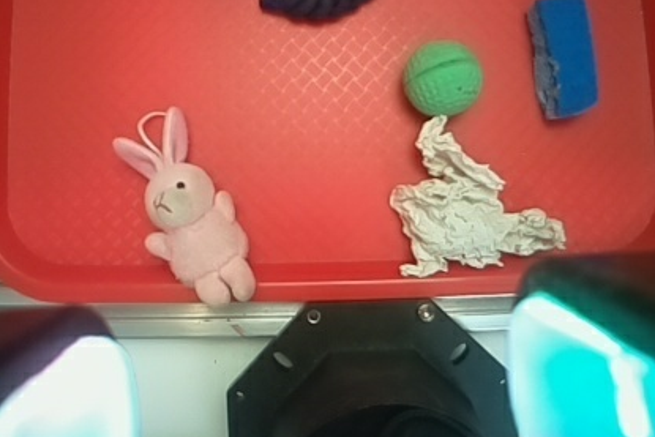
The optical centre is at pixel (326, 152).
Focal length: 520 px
Query: Assuming the axes x right, y down, z forward, what is the location of the green ball in centimetres relative to the camera?
Result: (5.9, -3.7, 26.0)
Query: In the camera's frame, with x right, y down, z forward, what is the (x, y, z) position of the pink bunny in centimetres?
Result: (-6.7, 2.7, 25.0)
